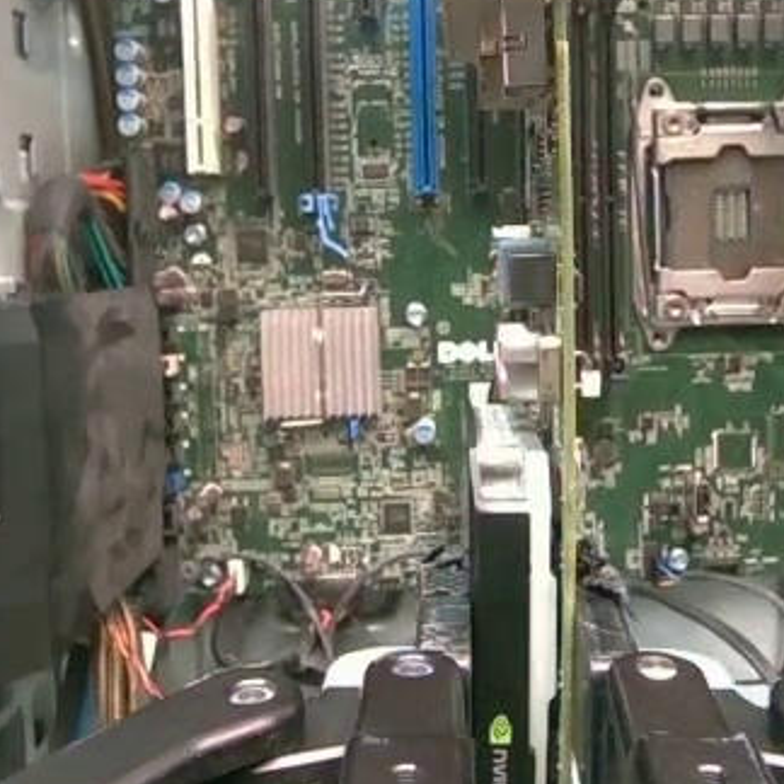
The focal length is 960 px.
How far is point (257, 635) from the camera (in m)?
0.37
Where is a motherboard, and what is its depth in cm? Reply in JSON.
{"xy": [354, 218], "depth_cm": 36.2}
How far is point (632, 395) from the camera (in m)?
0.37
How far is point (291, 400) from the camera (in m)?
0.36
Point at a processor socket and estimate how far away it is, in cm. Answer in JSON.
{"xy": [729, 177], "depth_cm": 36.2}
